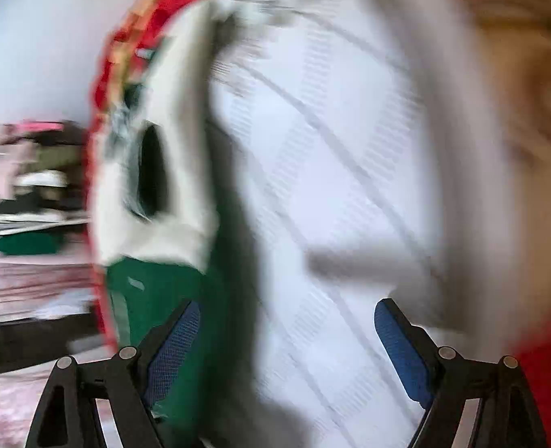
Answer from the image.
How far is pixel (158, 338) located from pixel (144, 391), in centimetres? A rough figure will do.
Around 2 centimetres
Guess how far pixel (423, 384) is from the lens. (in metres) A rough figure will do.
Around 0.05 metres
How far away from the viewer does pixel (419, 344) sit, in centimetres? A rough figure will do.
Around 6 centimetres
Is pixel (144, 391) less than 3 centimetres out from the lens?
No
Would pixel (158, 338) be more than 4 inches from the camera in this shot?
No
